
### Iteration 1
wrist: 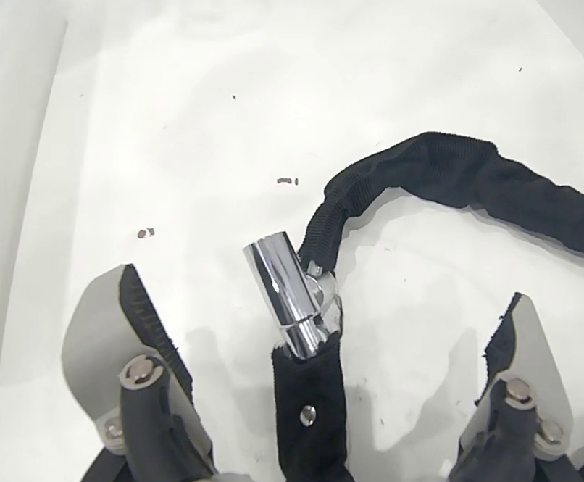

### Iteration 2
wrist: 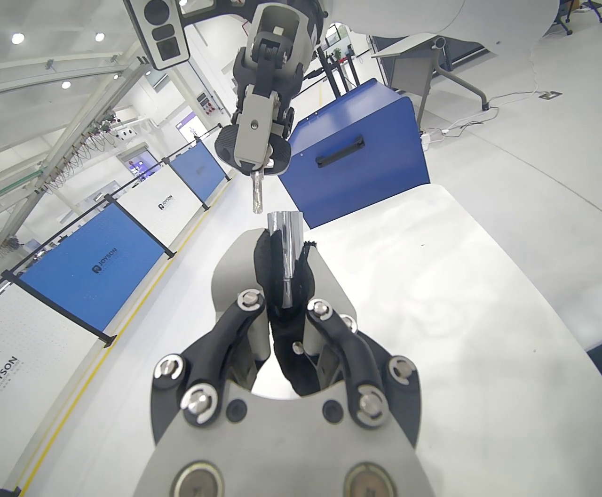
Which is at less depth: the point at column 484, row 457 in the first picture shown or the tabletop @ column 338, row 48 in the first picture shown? Pretty sure it's the point at column 484, row 457 in the first picture shown.

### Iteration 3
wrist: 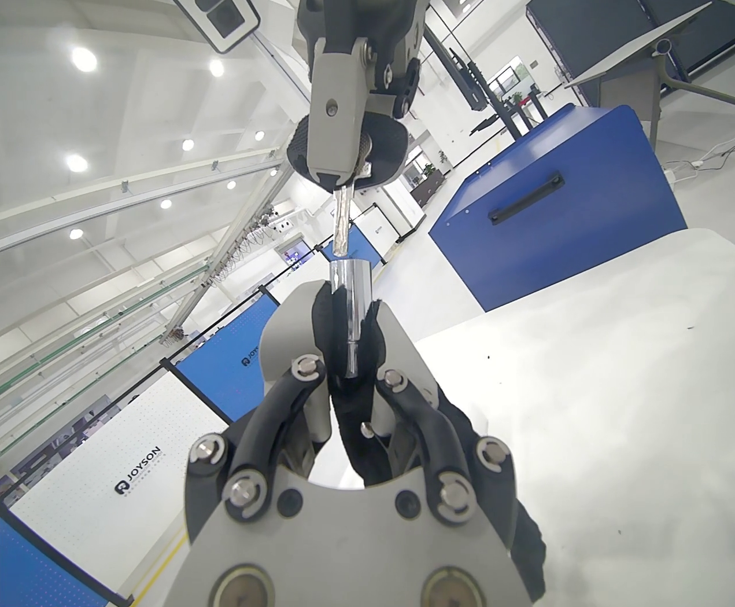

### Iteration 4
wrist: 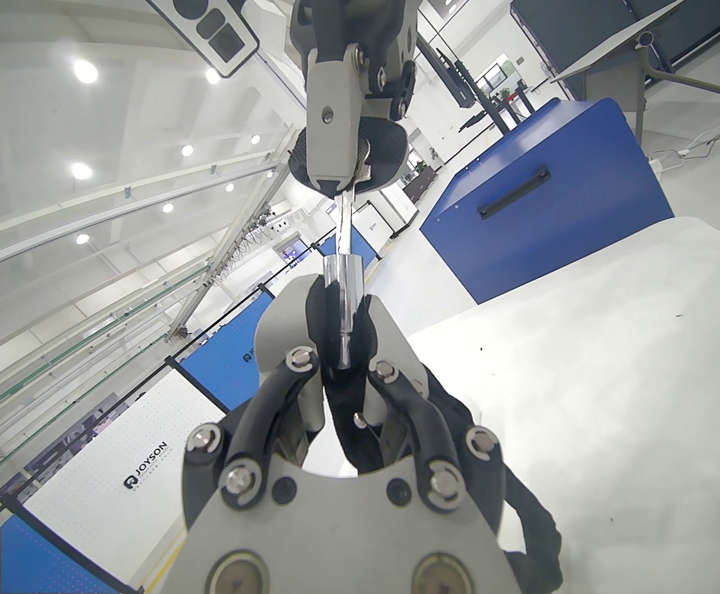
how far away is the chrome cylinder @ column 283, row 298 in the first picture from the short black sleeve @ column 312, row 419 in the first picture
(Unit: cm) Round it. About 5 centimeters.
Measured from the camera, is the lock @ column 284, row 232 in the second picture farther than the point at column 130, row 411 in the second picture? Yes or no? No

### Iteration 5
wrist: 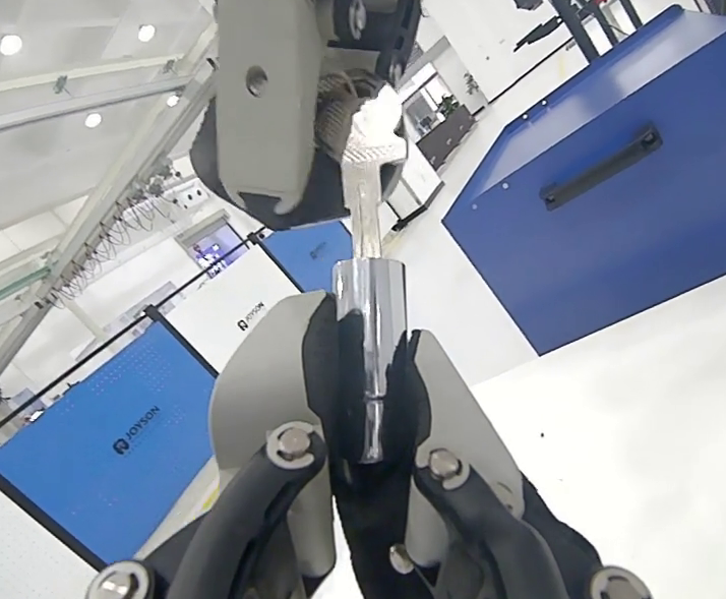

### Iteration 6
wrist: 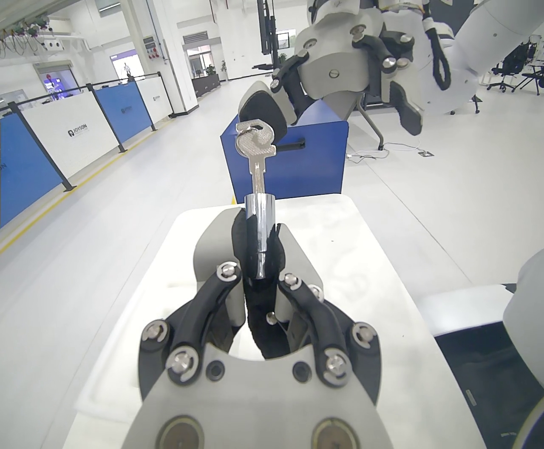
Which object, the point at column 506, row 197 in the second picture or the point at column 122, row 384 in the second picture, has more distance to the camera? The point at column 122, row 384 in the second picture is more distant.
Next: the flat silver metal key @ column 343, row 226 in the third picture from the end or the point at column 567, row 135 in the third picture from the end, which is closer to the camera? Pretty sure it's the flat silver metal key @ column 343, row 226 in the third picture from the end.
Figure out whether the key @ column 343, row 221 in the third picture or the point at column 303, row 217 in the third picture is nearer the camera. The key @ column 343, row 221 in the third picture, it seems.
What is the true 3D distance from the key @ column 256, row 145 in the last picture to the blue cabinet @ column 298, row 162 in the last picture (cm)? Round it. Estimated: 59 centimeters.
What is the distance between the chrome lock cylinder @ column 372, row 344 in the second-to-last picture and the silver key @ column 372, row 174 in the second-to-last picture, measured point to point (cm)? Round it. Somewhere around 4 centimeters.
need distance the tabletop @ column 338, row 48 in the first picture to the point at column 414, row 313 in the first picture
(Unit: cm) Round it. My estimate is 19 centimeters.
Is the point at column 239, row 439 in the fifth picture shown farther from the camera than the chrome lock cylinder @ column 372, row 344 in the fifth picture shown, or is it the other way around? That's the chrome lock cylinder @ column 372, row 344 in the fifth picture shown.
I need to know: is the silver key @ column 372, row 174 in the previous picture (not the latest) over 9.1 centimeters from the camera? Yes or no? Yes
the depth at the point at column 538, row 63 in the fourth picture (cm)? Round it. The point at column 538, row 63 in the fourth picture sits about 431 centimeters away.
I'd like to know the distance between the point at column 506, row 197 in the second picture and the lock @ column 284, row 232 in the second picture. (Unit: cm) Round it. Close to 160 centimeters.
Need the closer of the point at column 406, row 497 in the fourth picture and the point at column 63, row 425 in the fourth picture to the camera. The point at column 406, row 497 in the fourth picture sits closer.
